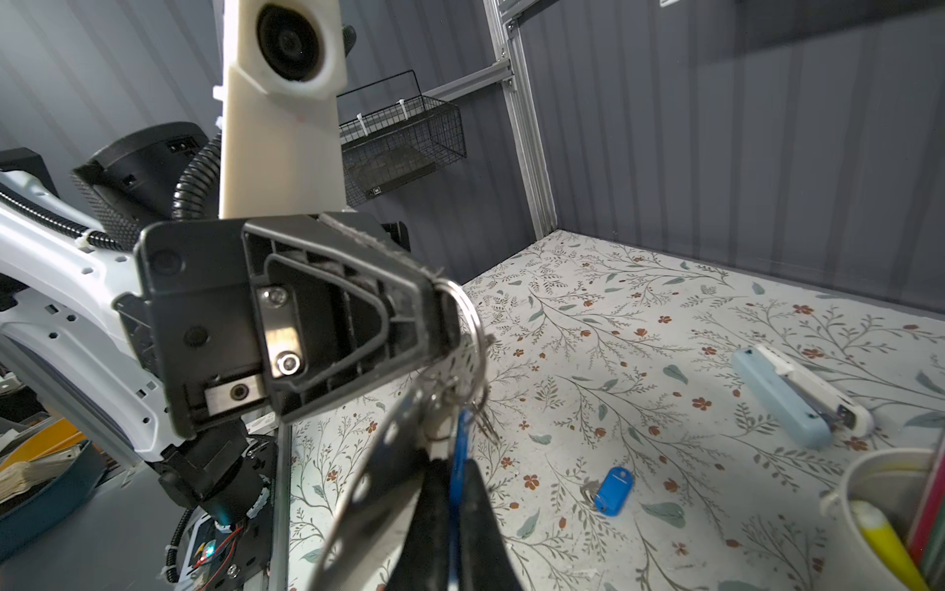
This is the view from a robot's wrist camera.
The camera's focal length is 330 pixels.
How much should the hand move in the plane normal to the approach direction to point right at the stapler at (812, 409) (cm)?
31.7 to the right / 13.2 down
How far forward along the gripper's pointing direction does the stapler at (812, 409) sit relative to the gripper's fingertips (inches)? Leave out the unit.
5.9
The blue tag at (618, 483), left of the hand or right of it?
right
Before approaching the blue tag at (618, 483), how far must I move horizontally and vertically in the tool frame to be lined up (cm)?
16.0 to the right / 21.4 down
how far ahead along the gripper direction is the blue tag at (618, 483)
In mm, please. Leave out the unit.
143
